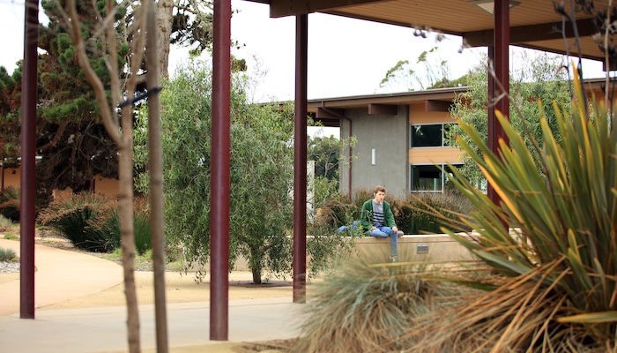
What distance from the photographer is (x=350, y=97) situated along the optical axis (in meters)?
30.3

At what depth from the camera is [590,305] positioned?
5.17 metres

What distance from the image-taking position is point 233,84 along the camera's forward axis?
12578mm

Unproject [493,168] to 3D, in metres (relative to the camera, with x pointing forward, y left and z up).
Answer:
(5.71, -1.27, 0.06)

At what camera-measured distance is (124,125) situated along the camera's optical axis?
4312 mm

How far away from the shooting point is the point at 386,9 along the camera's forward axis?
11.4m

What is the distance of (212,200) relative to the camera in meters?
7.33

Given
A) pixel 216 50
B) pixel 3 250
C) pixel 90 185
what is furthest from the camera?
pixel 90 185

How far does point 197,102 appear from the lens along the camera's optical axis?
12.1 metres

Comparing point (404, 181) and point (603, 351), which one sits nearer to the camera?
point (603, 351)

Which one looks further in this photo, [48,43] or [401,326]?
[48,43]

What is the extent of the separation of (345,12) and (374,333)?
22.5 feet

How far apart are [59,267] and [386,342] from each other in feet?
37.7

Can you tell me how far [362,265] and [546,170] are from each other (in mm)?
1530

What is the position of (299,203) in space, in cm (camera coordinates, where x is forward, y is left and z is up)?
(1042, 12, -34)

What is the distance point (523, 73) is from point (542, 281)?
17567 mm

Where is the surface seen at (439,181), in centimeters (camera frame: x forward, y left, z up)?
(2994, -472, -17)

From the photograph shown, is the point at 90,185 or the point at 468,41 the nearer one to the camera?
the point at 468,41

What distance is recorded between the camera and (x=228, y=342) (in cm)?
702

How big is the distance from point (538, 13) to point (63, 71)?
612 inches

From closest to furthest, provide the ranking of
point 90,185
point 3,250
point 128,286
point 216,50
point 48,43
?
point 128,286 → point 216,50 → point 3,250 → point 48,43 → point 90,185

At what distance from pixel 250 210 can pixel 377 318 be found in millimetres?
6410

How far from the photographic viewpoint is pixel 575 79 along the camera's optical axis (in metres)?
5.61
